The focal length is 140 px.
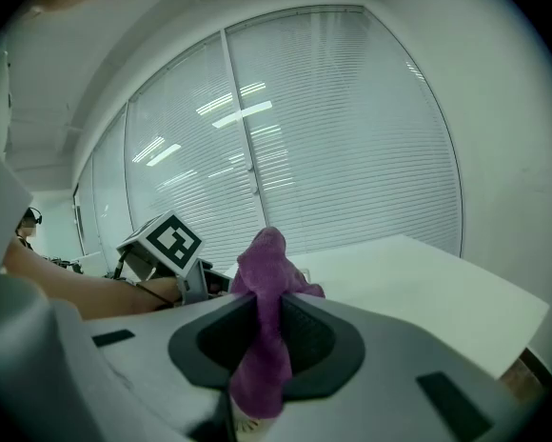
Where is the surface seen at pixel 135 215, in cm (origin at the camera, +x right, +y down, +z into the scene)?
(-107.6, -3.5, 81.9)

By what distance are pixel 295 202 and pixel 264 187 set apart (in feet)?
0.520

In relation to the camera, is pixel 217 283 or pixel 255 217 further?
pixel 255 217

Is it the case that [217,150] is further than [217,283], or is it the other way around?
[217,150]

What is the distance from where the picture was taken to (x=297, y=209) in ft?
2.073

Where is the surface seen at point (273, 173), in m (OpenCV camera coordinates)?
(-0.009, -0.212, 0.625)

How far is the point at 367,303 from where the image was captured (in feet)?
0.913

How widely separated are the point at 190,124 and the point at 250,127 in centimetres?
38.8

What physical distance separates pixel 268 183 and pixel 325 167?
26.1 centimetres

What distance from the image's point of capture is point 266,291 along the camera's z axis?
0.332 ft

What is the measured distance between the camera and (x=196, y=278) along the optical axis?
0.150 meters

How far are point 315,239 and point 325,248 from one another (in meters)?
0.060

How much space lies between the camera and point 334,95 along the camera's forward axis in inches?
20.05

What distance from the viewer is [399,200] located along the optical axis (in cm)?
53.5

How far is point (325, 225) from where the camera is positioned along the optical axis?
62.1 cm

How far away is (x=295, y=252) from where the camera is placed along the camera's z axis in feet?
2.178

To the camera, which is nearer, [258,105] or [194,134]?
[258,105]
